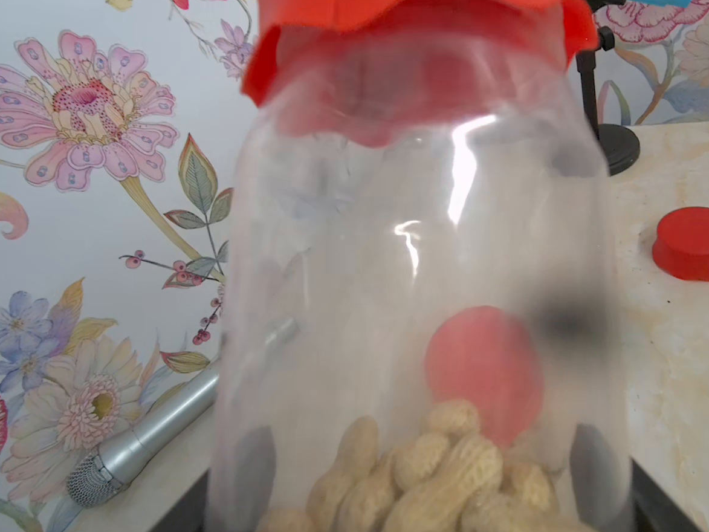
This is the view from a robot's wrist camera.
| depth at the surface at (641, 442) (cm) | 27.3 |
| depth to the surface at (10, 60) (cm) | 39.1 |
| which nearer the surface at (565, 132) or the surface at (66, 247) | surface at (565, 132) |
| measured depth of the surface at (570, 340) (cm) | 5.9 |
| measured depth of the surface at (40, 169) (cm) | 41.6 |
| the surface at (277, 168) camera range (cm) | 9.7 |
